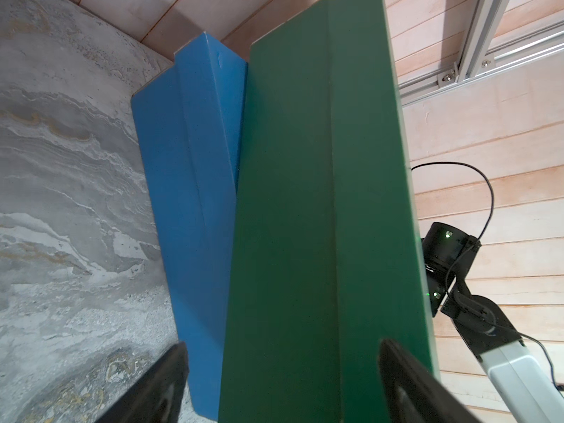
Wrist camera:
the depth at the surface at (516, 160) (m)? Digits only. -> 0.454
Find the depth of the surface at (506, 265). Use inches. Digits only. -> 18.4
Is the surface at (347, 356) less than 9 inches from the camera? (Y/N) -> Y
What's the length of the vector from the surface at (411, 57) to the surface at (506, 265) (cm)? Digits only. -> 42.7
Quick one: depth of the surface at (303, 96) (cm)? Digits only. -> 16.7
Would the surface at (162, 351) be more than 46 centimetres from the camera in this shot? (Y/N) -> N
